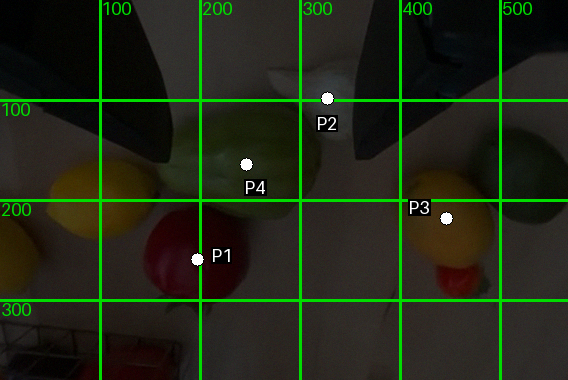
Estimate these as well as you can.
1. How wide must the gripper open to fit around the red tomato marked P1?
66 mm
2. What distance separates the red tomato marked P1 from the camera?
267 mm
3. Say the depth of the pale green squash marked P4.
244 mm
